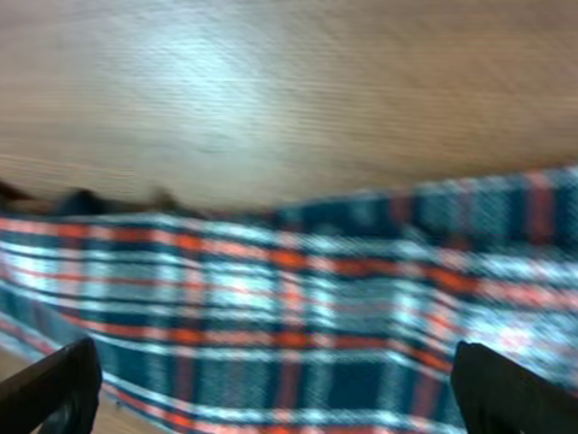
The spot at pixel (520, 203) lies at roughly 115 millimetres from the camera.
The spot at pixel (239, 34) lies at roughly 159 millimetres from the camera.
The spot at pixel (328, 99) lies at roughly 149 millimetres from the camera.
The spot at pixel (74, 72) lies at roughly 204 millimetres from the camera.
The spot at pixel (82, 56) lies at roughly 199 millimetres from the camera.
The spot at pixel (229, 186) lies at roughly 176 millimetres from the camera.
